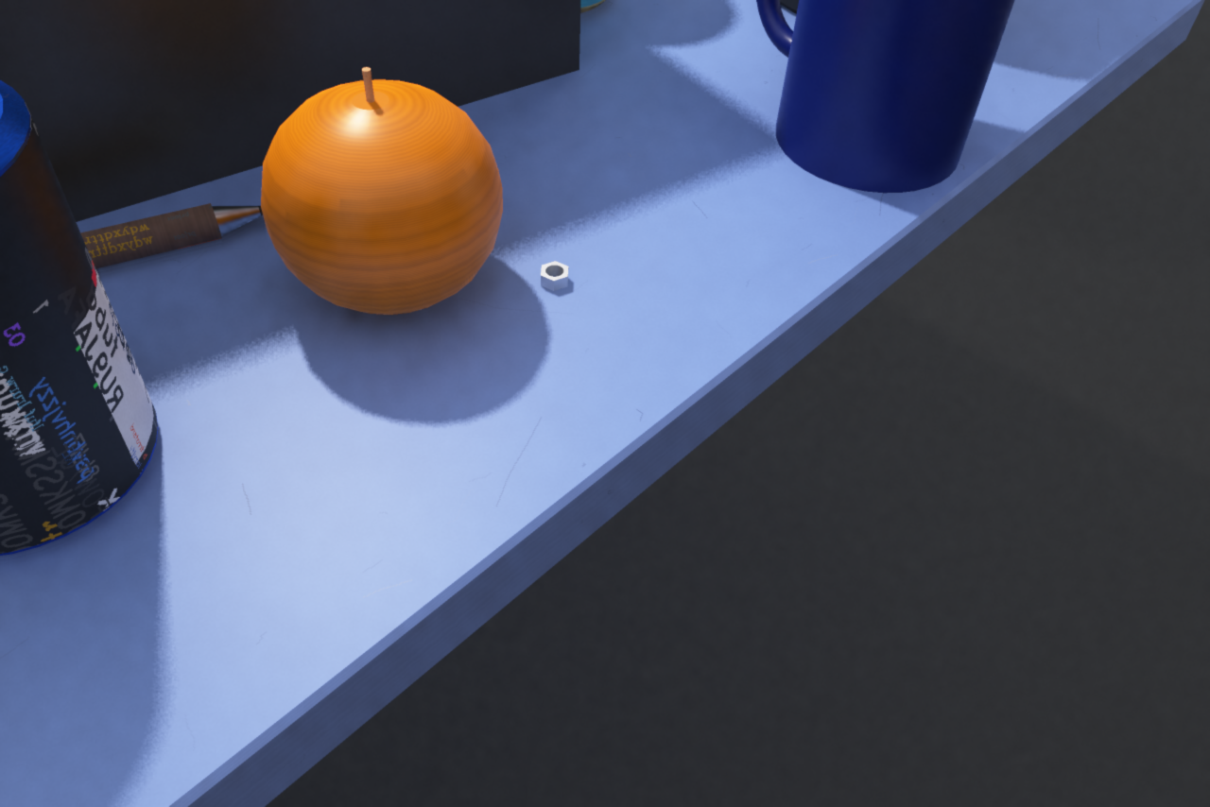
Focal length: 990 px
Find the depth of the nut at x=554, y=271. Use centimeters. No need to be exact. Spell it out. thirty-six centimetres
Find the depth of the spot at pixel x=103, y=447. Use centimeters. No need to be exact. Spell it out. twenty-seven centimetres
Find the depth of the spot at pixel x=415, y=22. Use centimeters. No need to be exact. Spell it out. forty centimetres
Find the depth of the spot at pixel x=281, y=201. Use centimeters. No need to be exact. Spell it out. thirty centimetres
